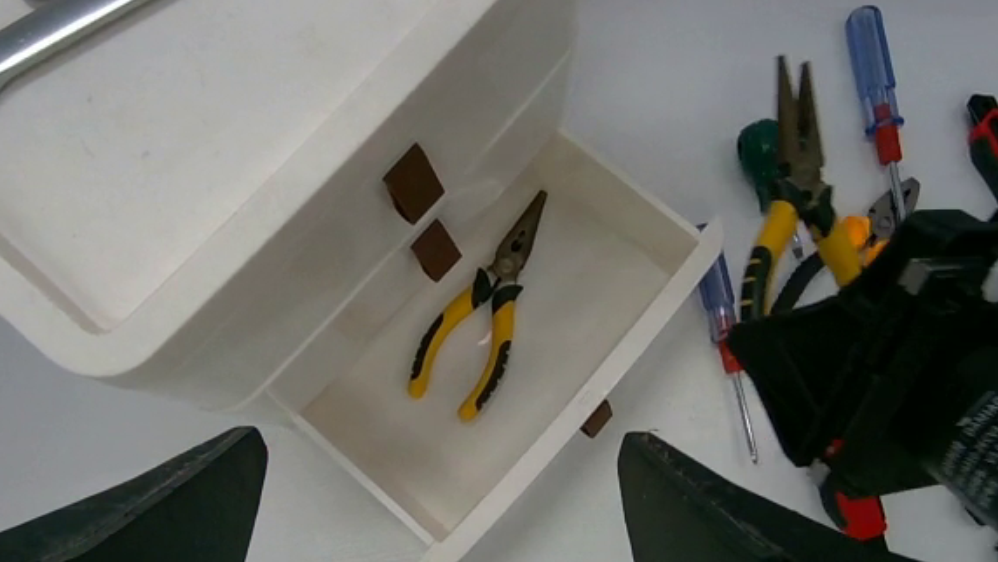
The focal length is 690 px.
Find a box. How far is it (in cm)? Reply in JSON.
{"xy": [178, 217], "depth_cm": 23.8}
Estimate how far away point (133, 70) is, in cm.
24.9
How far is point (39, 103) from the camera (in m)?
0.248
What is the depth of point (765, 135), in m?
0.452
